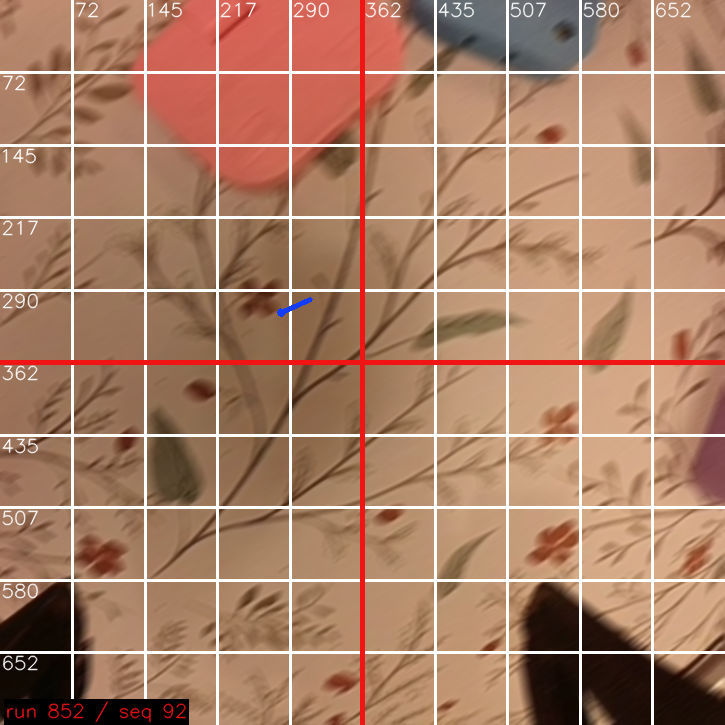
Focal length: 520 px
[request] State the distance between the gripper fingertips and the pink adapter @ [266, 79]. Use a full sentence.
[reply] From the end effector fingertips to the pink adapter @ [266, 79] it is 5.0 inches.
